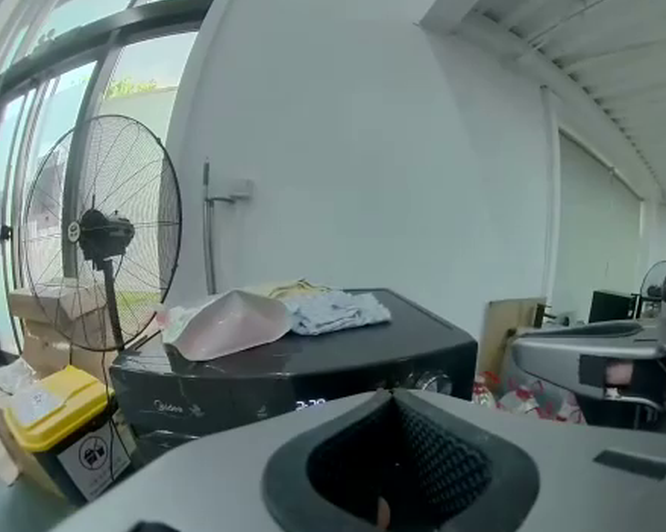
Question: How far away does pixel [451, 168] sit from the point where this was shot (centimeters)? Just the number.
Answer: 106.8

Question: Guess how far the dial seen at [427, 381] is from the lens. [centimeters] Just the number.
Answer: 28.7

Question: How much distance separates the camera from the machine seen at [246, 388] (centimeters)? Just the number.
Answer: 26.5

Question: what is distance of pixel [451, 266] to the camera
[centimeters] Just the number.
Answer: 112.5

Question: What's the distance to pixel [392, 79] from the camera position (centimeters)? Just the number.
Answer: 96.6

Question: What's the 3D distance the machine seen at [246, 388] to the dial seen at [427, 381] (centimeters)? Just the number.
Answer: 24.5

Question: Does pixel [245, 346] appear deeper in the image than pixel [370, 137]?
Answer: No.

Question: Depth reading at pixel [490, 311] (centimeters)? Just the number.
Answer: 118.7

